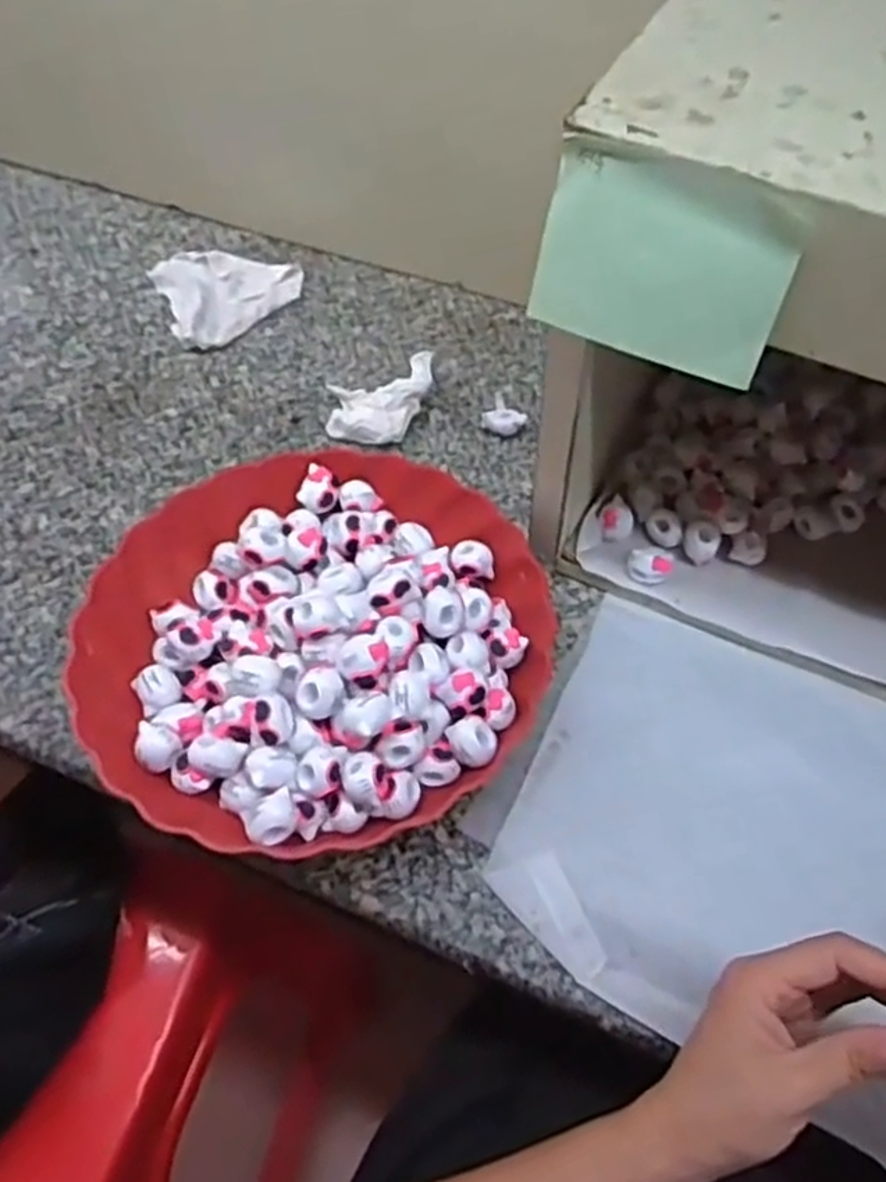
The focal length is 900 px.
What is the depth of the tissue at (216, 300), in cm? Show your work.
Opposite edges: (147, 274), (303, 274)
Physical size ≈ 11.9 cm
Size in the image = 303 - 147 = 156 px
Depth = focal length * physical size / size in the image = 900 * 11.9 / 156 = 68.7 cm
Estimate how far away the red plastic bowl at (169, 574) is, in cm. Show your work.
Opposite edges: (65, 658), (553, 658)
Physical size ≈ 26.6 cm
Size in the image = 553 - 65 = 488 px
Depth = focal length * physical size / size in the image = 900 * 26.6 / 488 = 49.1 cm
